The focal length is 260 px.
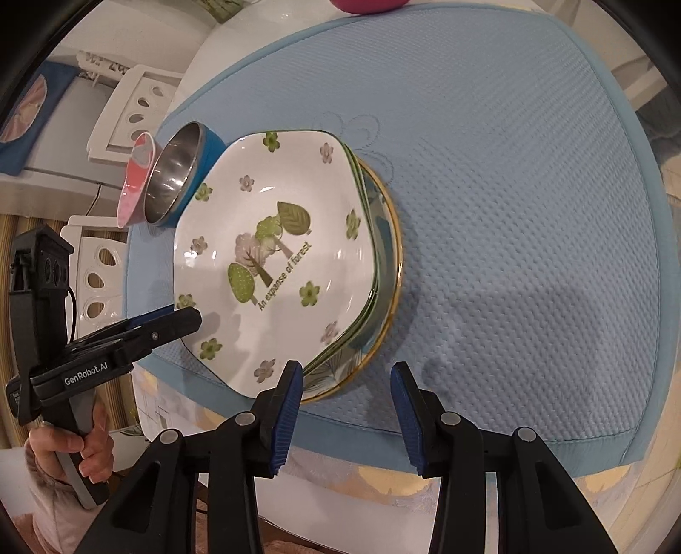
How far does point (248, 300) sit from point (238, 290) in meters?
0.015

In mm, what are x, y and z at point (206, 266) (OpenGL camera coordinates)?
(-115, 27, -202)

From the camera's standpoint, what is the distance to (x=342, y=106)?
6.41 inches

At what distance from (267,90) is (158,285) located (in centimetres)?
25.5

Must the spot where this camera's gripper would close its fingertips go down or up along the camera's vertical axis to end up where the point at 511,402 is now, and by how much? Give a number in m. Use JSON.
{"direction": "down", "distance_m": 0.022}

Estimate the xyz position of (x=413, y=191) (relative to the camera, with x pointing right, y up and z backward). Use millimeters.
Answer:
(46, 68, -152)

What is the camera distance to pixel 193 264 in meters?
0.200

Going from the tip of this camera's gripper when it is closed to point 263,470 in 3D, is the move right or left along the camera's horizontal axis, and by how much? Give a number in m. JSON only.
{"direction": "left", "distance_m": 0.023}

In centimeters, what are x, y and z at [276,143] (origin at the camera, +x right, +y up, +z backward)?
(-4.7, 11.2, -16.2)

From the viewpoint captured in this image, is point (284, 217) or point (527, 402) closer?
point (527, 402)

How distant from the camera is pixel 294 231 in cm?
18.1

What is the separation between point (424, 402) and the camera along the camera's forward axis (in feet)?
0.268

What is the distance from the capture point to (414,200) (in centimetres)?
15.2

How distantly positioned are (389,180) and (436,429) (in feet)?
0.486

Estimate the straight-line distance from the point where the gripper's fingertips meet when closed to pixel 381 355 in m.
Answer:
0.043

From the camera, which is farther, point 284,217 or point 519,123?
point 284,217

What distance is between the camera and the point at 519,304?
0.402 ft

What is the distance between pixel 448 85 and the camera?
0.120m

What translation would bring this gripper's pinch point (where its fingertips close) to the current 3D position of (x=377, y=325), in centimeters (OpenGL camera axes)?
(2.1, 2.0, -3.2)

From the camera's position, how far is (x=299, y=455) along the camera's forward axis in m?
0.206

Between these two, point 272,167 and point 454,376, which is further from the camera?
point 272,167

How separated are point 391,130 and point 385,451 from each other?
22.7 cm

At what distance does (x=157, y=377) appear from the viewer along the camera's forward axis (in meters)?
0.316

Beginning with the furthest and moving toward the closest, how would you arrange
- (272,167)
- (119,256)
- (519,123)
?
(119,256) → (272,167) → (519,123)

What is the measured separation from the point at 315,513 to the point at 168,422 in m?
0.275

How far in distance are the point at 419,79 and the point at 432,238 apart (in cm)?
11.7

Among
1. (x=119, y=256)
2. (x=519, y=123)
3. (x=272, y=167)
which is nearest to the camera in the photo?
(x=519, y=123)
